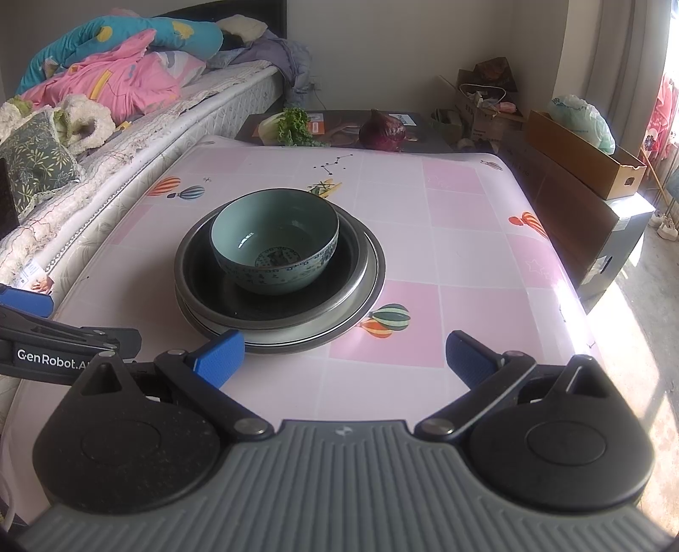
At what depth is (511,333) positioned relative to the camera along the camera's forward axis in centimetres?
27.3

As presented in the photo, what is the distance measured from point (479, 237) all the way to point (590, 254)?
0.67 metres

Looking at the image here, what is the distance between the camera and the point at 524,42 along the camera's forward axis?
1.20m

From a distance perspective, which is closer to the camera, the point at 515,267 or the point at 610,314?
the point at 515,267

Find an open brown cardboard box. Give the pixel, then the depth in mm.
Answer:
(594, 161), 671 mm

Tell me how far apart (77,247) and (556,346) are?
2.276 ft

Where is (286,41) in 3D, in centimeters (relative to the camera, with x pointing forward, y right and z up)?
(137.2, -29.9, 114.0)

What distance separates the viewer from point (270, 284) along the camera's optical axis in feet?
0.81

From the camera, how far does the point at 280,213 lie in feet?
1.04

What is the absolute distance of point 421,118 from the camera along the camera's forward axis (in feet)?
2.93

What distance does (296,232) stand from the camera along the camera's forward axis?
1.042 feet

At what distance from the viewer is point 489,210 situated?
42.7cm

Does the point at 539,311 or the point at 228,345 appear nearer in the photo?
the point at 228,345

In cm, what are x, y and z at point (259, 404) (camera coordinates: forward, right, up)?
(22.4, -6.6, -11.3)

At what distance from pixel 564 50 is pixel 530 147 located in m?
0.67

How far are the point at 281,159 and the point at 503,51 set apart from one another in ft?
5.80

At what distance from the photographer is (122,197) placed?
52.0 centimetres

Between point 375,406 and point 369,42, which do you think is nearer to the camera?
point 375,406
